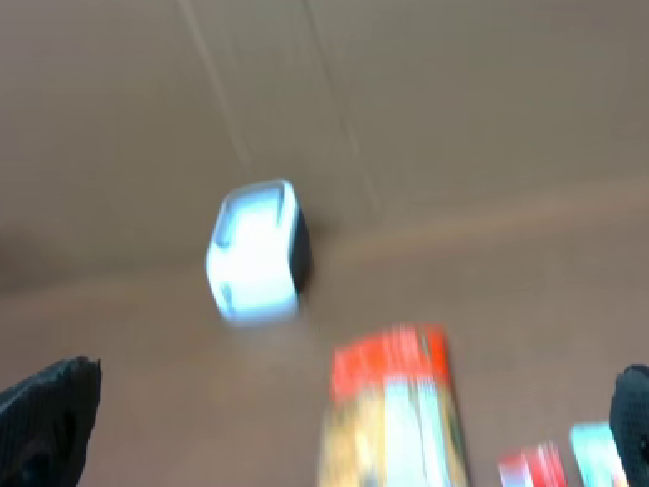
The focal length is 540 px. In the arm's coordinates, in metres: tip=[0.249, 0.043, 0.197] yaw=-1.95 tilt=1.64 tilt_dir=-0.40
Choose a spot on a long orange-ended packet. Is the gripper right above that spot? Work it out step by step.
Long orange-ended packet: at (392, 434)
Going straight down, the gripper lands: below the image
Error right in the image ≈ -0.031 m
Error up in the image ≈ 0.162 m
Image right, in the arm's axes = (cos(yaw), sin(yaw)) = (cos(-1.95), sin(-1.95)) = (-0.370, -0.929)
Image up, in the arm's axes = (-sin(yaw), cos(yaw)) = (0.929, -0.370)
Move = error right × image right + error up × image up = -0.031 × (-0.370, -0.929) + 0.162 × (0.929, -0.370) = (0.162, -0.031) m
Goal = tip + move = (0.249, 0.043) + (0.162, -0.031) = (0.411, 0.012) m
Distance to move = √(0.162² + (-0.031)²) = 0.165 m
Lined up (within 0.02 m)? 0.165 ≥ 0.02, so no
